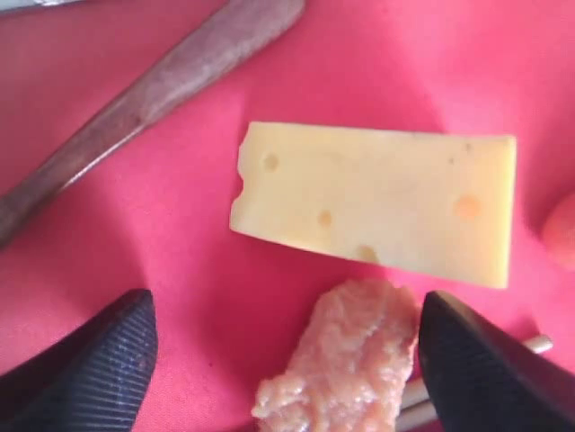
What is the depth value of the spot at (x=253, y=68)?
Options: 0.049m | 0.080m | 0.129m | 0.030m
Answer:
0.129m
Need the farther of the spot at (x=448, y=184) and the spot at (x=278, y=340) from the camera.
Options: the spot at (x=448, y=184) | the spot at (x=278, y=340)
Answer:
the spot at (x=278, y=340)
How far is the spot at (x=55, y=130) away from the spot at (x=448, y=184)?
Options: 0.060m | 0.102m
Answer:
0.102m
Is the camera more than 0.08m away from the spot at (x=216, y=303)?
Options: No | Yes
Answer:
Yes
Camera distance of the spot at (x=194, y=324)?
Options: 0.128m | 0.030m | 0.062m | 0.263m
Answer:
0.128m
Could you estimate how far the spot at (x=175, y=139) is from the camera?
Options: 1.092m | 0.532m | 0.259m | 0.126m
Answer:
0.126m
